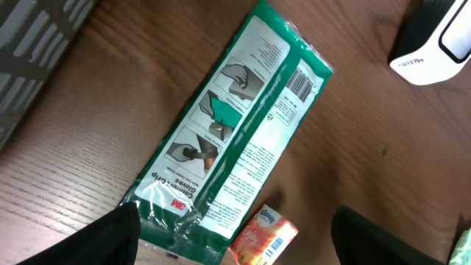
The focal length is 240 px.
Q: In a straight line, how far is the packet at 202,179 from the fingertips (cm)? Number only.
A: 17.7
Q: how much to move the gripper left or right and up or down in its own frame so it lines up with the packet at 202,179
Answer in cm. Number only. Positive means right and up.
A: (-3.9, -9.2)
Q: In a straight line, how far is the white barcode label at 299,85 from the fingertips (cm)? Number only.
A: 24.6
